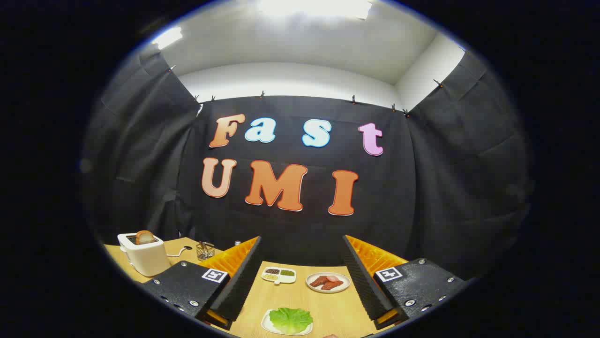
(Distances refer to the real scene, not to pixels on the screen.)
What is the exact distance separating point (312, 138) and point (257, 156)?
0.399 metres

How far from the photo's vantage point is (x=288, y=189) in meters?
0.920

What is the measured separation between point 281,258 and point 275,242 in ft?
0.406

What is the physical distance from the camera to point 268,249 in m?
0.834

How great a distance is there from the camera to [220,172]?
0.997 meters

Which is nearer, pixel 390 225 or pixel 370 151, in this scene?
pixel 390 225

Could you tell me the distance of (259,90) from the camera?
1328 millimetres

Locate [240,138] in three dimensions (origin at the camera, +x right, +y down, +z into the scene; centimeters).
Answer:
(-48.3, -31.9, 106.5)

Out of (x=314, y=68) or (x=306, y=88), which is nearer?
(x=306, y=88)

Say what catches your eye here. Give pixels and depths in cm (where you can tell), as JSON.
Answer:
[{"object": "white toaster", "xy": [146, 257]}, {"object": "small wire holder", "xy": [205, 251]}, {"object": "wooden table", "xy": [328, 310]}, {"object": "round plate", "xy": [328, 282], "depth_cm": 50.2}, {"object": "small white tray", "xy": [265, 323]}]

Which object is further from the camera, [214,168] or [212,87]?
[212,87]

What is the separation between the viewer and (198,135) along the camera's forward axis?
44.01 inches

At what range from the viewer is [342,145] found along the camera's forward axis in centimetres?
99.7

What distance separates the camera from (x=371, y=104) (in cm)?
116.2

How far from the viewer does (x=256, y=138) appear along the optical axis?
1.046 metres

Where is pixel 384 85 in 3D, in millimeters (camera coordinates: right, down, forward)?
(1338, -1725, 1910)

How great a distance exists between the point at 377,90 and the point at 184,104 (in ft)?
8.331

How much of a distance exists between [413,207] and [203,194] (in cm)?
150.2
